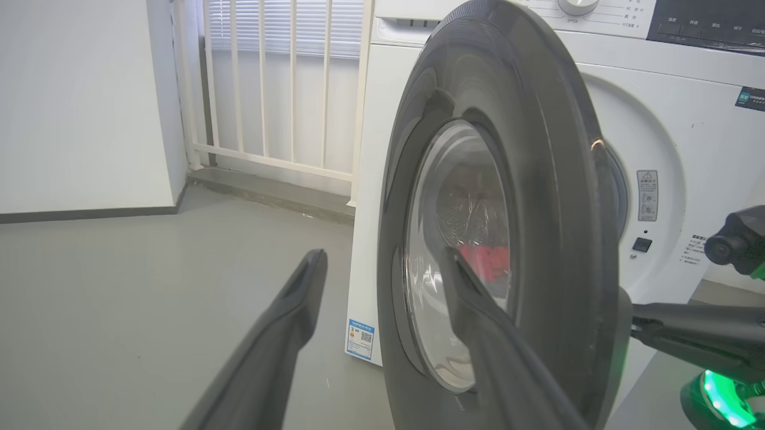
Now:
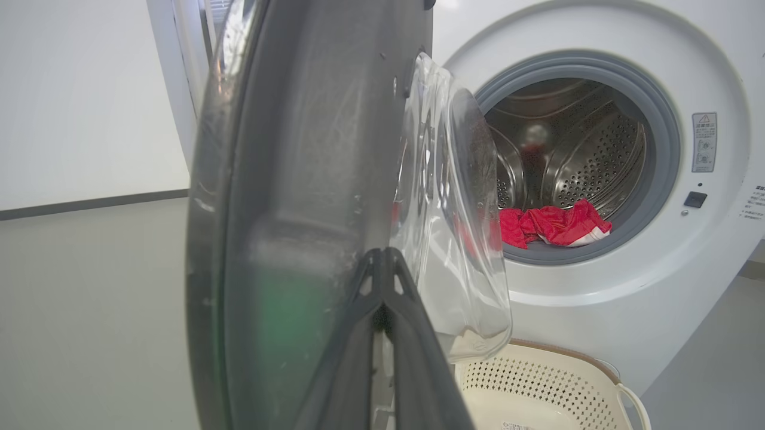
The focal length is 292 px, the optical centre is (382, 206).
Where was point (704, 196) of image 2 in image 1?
[649, 242]
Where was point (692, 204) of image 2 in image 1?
[639, 248]
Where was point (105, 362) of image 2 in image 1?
[67, 382]
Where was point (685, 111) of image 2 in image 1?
[630, 168]
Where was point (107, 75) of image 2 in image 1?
[100, 89]
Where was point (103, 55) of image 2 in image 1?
[98, 70]
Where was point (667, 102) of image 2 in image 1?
[615, 159]
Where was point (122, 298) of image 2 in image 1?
[90, 316]
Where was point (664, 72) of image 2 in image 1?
[613, 135]
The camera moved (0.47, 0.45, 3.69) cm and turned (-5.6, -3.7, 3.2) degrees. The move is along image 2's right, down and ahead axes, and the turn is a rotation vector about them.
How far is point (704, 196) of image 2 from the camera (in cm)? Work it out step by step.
In image 1: (649, 242)
Lens distortion: too large to triangulate
Estimated depth: about 37.7 cm
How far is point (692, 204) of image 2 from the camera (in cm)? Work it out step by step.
In image 1: (639, 248)
Lens distortion: too large to triangulate
Estimated depth: about 38.6 cm
